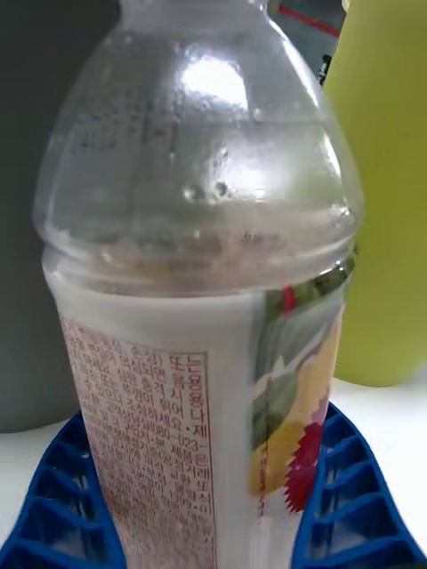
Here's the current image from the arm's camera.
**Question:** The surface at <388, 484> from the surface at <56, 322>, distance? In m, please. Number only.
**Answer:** 0.205

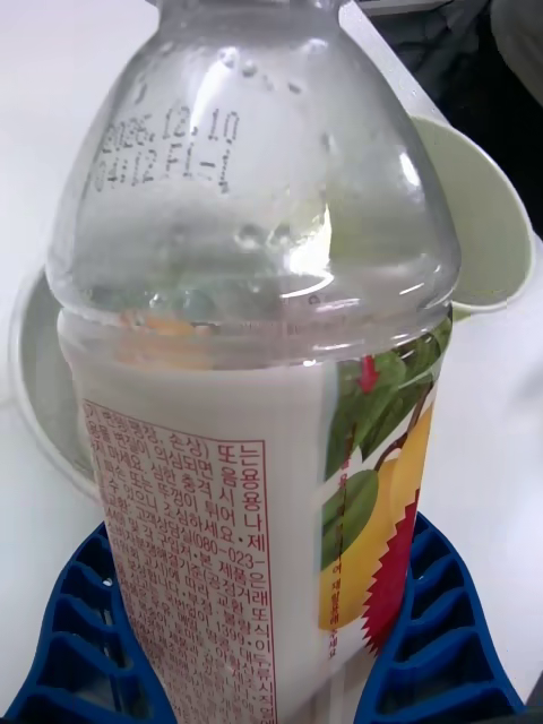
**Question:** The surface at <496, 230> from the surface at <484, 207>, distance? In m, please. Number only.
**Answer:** 0.027

